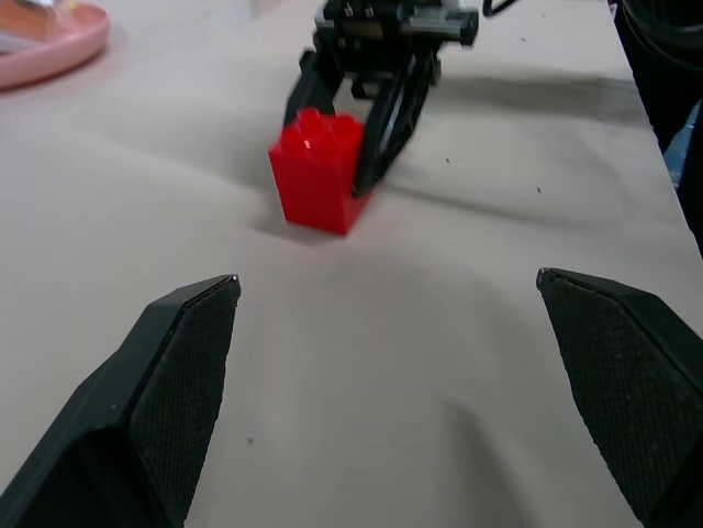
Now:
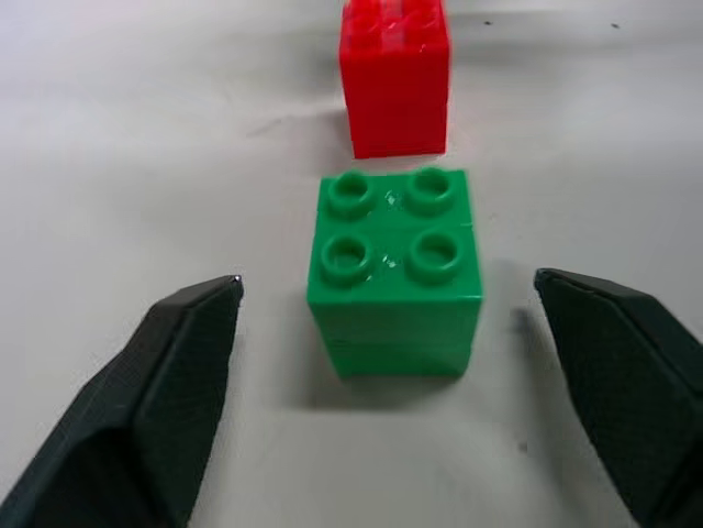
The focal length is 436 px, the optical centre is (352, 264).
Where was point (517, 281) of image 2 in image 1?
[326, 341]
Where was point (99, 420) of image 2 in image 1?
on the gripper
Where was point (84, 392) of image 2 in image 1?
on the gripper
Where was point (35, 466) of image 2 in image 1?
on the gripper
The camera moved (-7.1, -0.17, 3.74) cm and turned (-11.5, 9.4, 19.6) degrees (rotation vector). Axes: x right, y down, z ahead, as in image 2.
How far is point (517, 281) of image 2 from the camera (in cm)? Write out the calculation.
In image 1: (326, 341)
Lens distortion: small
Corrected for the turn = (326, 341) rotated by (11.5, -9.4, -19.6) degrees = (268, 271)
Shift in x = 268 − 517 = -249 px
Pixels from centre = 268 − 352 = -84 px
Depth = (focal length × move right − pixels from centre × move ahead) ÷ shift = (436 × (-7.1) − (-84) × 3.74) ÷ (-249) = (-3095.6 − (-314.16)) ÷ (-249) = -2781.44 ÷ (-249) = 11.2 cm
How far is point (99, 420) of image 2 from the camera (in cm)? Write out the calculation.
In image 1: it moves with the camera, so can't triangulate
Estimated depth ≈ 5.7 cm
